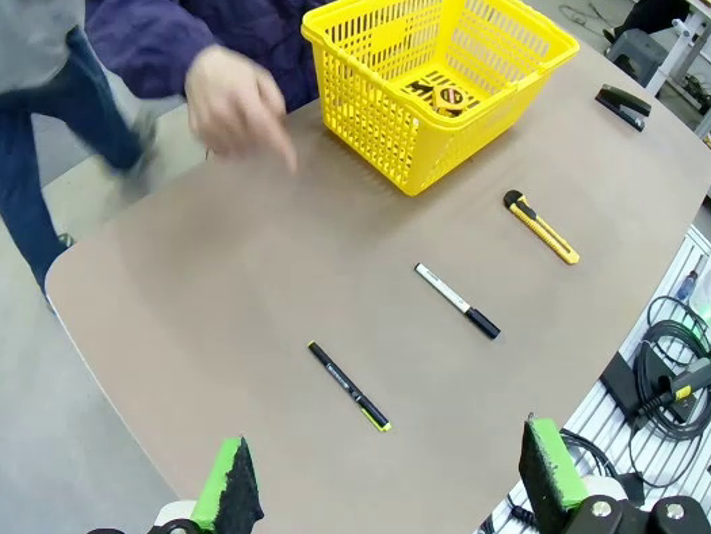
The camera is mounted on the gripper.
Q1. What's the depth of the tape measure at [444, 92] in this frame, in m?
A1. Roughly 0.79 m.

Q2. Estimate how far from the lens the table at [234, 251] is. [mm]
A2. The depth is 613 mm.

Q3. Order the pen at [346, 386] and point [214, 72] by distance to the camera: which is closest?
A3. Should be point [214, 72].

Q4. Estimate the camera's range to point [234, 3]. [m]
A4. Somewhere near 0.69 m.

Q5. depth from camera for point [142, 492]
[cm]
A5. Looks like 119 cm.

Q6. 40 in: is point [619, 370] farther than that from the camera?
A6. Nope

